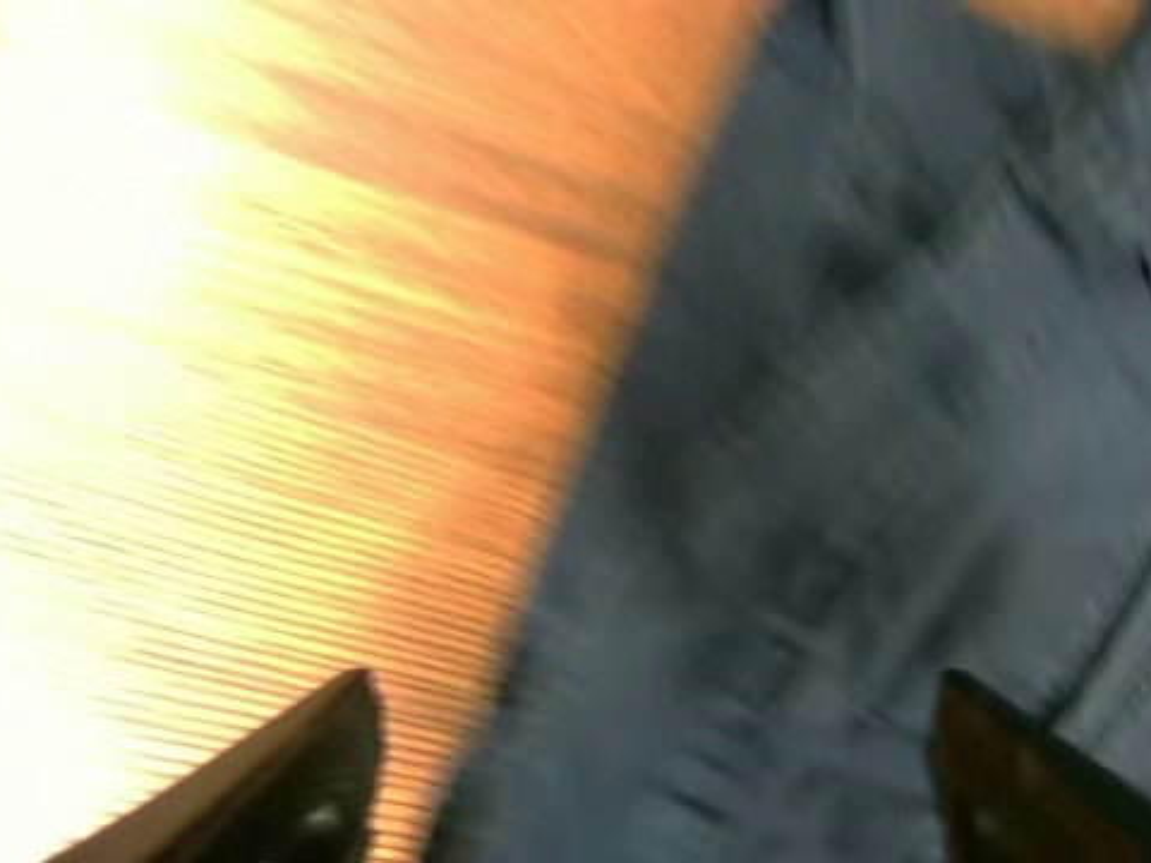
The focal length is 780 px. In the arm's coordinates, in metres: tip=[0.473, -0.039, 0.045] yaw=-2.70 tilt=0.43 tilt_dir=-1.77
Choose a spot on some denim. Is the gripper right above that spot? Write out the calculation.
Denim: pixel (1010, 444)
Where the gripper would land: (581, 575)
Gap right in the image ≈ 0.096 m
Gap up in the image ≈ 0.023 m
Image right, in the arm's axes = (cos(yaw), sin(yaw)) = (cos(-2.70), sin(-2.70)) = (-0.904, -0.427)
Image up, in the arm's axes = (-sin(yaw), cos(yaw)) = (0.427, -0.904)
Move = gap right * image right + gap up * image up = 0.096 * (-0.904, -0.427) + 0.023 * (0.427, -0.904) = (-0.077, -0.062) m
New position = tip + move = (0.473, -0.039) + (-0.077, -0.062) = (0.396, -0.101) m
Distance to move = sqrt((-0.077)^2 + (-0.062)^2) = 0.099 m
Lined up (within 0.02 m)? 0.099 >= 0.02, so no
